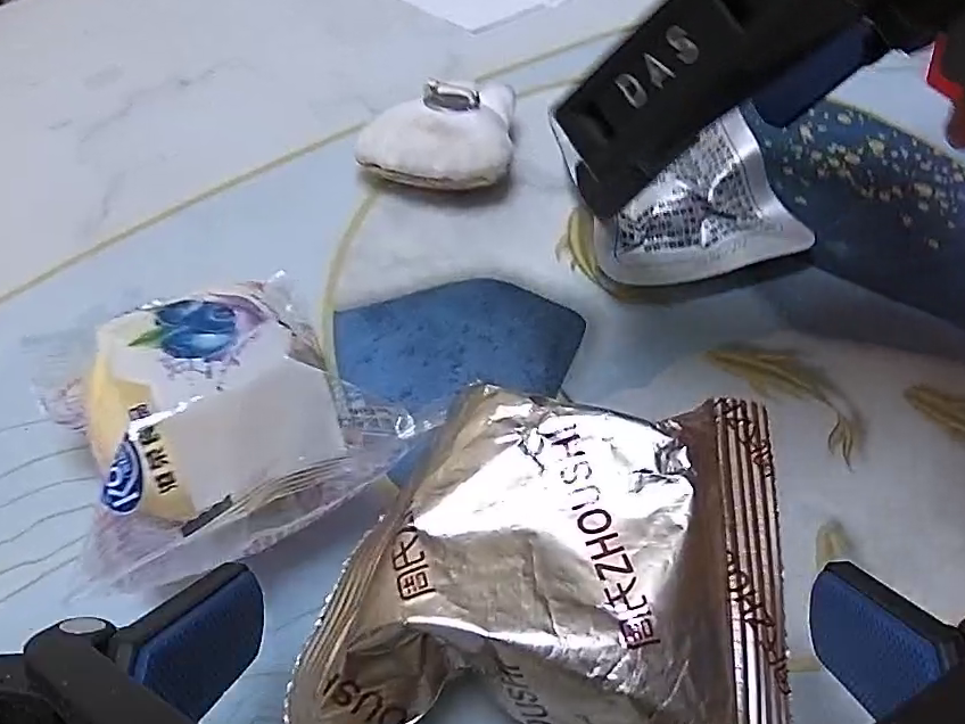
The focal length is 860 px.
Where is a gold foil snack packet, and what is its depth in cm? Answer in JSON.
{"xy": [580, 577], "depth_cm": 14.7}
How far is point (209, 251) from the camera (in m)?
0.267
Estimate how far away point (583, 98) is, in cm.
17.1
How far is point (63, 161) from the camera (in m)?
0.307
